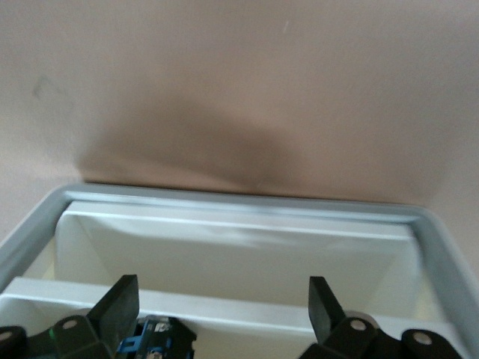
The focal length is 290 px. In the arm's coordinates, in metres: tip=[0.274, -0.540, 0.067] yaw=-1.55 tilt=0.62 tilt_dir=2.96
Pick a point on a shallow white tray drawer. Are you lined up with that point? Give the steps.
Shallow white tray drawer: at (239, 203)
Where the gripper would land if lowered straight down: (223, 292)
Gap right in the image ≈ 0.001 m
Gap up in the image ≈ 0.007 m
Image right, in the arm's axes = (cos(yaw), sin(yaw)) = (cos(-1.55), sin(-1.55)) = (0.021, -1.000)
Image up, in the arm's axes = (-sin(yaw), cos(yaw)) = (1.000, 0.021)
Move = gap right × image right + gap up × image up = 0.001 × (0.021, -1.000) + 0.007 × (1.000, 0.021) = (0.007, -0.001) m
Target = tip + move = (0.274, -0.540) + (0.007, -0.001) = (0.281, -0.541) m
Length of the move = √(0.007² + (-0.001)²) = 0.007 m
Lined up (within 0.02 m)? 0.007 < 0.02, so yes
